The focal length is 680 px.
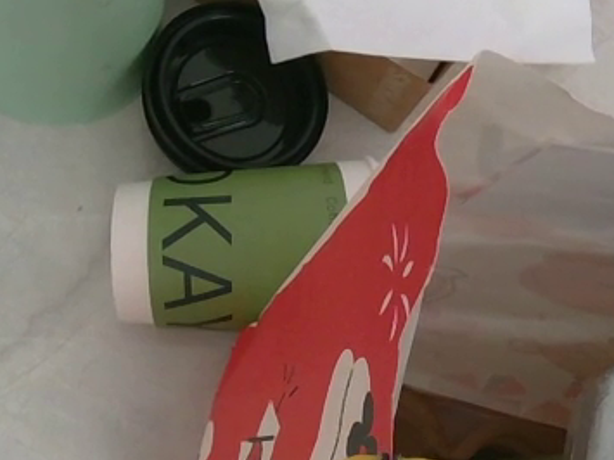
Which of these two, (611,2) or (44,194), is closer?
(44,194)

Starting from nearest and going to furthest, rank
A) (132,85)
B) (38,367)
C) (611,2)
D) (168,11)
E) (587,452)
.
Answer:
(587,452) → (38,367) → (132,85) → (168,11) → (611,2)

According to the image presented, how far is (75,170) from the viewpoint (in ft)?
1.130

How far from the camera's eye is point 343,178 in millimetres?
292

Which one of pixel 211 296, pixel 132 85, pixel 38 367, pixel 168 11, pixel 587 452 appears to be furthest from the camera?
pixel 168 11

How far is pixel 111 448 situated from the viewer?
0.314 meters

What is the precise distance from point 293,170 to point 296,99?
0.068 meters

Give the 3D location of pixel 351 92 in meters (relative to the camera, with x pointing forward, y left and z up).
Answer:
(0.374, -0.025, 0.075)

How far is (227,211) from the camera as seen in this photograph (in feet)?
0.923

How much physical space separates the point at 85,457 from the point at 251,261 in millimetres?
120

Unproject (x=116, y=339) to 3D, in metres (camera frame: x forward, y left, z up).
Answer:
(0.327, 0.087, -0.051)

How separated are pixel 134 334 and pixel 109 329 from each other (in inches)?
0.43

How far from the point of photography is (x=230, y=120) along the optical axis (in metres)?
0.348

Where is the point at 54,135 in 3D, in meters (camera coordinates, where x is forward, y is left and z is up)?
(0.347, 0.122, 0.046)

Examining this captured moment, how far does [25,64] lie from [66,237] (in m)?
0.082

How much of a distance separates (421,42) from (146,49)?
132 mm

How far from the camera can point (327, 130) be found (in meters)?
0.380

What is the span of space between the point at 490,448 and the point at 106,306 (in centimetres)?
18.9

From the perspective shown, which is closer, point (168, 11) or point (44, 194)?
point (44, 194)

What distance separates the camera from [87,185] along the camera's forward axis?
0.344 m

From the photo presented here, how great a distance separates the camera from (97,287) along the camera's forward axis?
33.2 cm

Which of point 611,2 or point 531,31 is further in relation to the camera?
point 611,2

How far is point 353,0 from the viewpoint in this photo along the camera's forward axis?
33.5 centimetres
